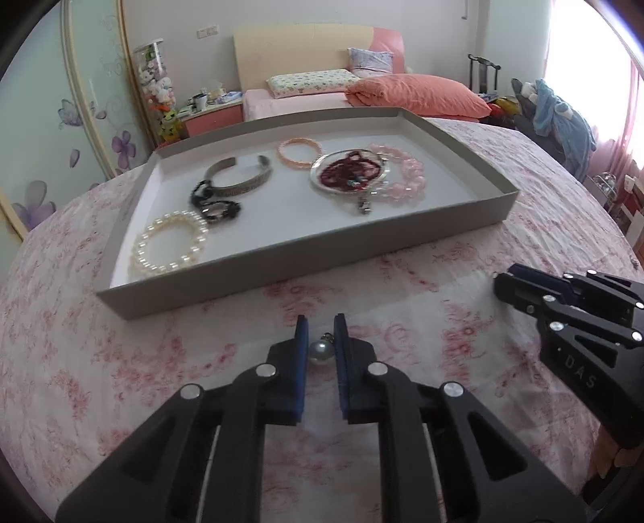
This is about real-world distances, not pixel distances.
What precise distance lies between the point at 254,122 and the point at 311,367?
0.859ft

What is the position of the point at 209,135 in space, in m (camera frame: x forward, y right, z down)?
(0.239, -0.130, -0.147)

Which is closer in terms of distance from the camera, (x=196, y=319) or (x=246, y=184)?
(x=196, y=319)

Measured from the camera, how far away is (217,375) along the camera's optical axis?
0.11 metres

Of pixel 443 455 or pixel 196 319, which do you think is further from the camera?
pixel 196 319

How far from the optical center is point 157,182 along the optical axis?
224mm

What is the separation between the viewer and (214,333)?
0.13 m

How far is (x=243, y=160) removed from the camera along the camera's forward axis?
9.43 inches

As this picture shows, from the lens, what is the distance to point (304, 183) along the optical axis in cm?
20.8

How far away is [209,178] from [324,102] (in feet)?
4.48

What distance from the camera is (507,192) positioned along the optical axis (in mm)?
165

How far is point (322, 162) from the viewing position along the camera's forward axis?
0.23 metres

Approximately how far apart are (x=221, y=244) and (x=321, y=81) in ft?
5.69

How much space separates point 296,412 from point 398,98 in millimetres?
1185

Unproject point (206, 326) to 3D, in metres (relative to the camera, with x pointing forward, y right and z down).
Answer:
(0.129, -0.066, 0.037)

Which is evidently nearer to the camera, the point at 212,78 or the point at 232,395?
the point at 232,395

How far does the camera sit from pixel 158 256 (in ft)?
0.52

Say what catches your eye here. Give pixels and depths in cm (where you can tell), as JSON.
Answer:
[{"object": "pearl bracelet", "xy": [169, 246]}, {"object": "thin pink bracelet", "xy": [300, 153]}, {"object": "black bead bracelet", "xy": [215, 207]}, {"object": "pink bead bracelet", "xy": [407, 177]}, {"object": "grey tray", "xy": [306, 250], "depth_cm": 12.9}, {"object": "silver cuff", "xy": [238, 181], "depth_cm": 21.6}]
